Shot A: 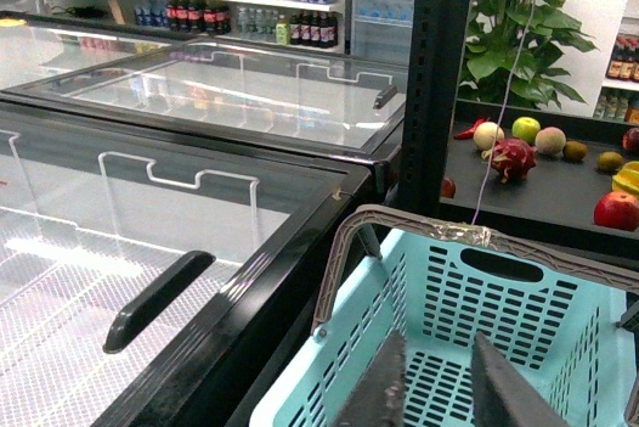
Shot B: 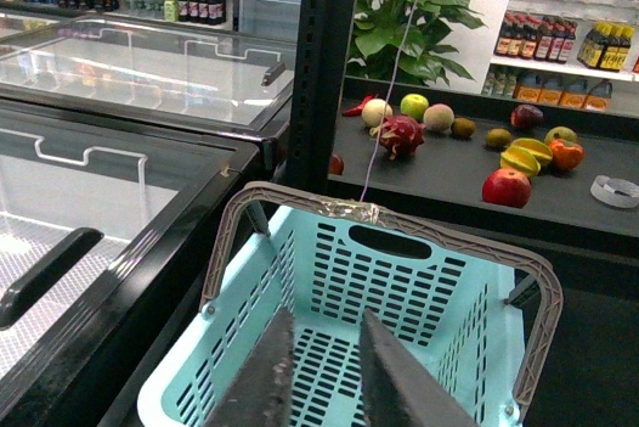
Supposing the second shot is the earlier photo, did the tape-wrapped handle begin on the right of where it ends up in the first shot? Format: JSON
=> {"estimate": "no"}
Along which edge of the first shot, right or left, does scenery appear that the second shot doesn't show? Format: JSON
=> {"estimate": "left"}
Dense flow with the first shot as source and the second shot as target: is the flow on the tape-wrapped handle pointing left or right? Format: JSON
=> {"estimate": "left"}
